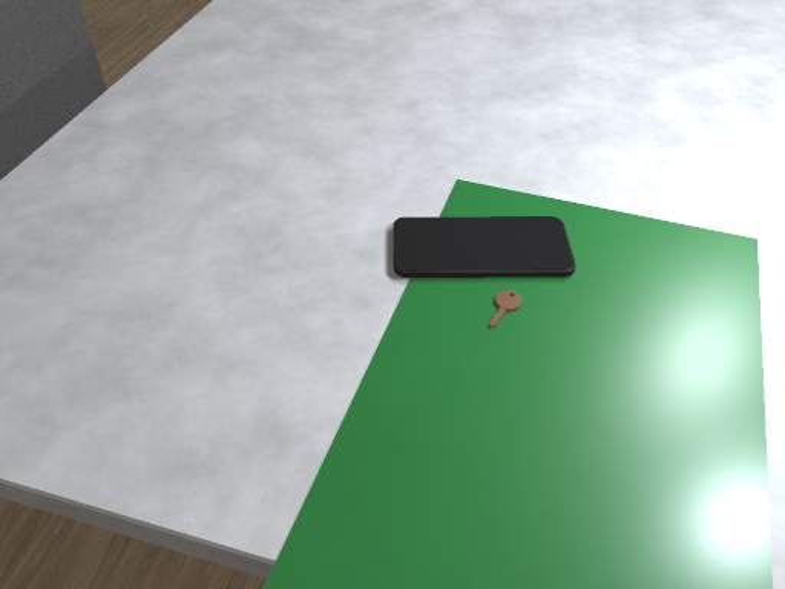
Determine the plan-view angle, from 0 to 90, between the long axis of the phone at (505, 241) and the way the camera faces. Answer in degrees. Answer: 89°
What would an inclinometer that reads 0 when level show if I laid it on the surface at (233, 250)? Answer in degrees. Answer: 0°
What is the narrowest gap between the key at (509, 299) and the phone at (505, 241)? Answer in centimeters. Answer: 1.7 cm
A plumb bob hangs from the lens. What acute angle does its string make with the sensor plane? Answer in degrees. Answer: 45°
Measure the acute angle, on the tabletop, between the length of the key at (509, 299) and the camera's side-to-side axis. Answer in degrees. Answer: 75°
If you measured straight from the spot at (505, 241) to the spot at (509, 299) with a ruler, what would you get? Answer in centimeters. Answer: 6.7 cm
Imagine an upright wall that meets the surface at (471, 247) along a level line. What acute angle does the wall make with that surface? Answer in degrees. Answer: 90°
